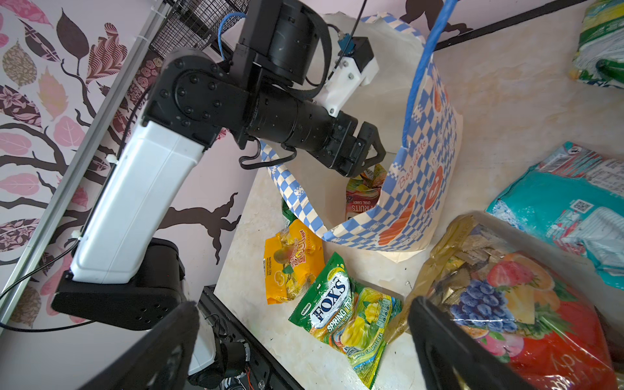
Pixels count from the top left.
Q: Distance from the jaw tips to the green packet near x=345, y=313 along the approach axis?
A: 0.191 m
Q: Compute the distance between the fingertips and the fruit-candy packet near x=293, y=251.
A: 0.396 m
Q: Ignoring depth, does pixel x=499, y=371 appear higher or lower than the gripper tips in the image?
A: lower
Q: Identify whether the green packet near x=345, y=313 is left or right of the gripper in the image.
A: right
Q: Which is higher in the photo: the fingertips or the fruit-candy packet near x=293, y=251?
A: the fruit-candy packet near x=293, y=251
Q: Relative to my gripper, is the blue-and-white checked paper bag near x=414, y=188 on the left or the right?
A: right
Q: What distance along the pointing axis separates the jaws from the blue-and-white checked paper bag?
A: 0.133 m
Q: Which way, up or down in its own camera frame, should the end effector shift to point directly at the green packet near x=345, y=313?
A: down
